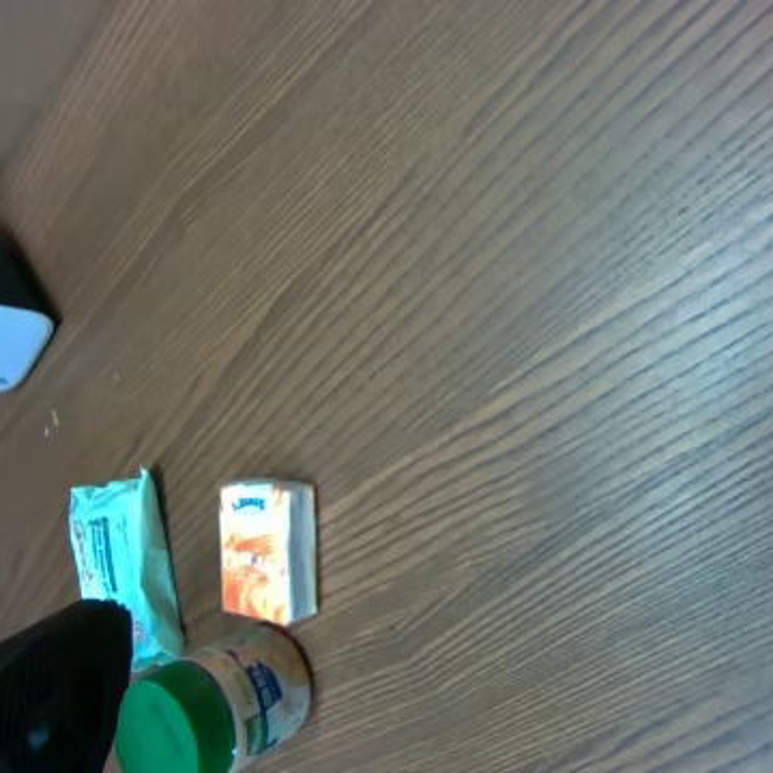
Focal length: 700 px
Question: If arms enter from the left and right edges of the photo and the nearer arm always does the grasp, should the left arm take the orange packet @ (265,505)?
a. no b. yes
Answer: b

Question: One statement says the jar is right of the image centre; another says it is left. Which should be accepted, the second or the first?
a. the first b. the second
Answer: b

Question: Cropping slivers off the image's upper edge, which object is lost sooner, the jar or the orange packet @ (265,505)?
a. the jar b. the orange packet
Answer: b

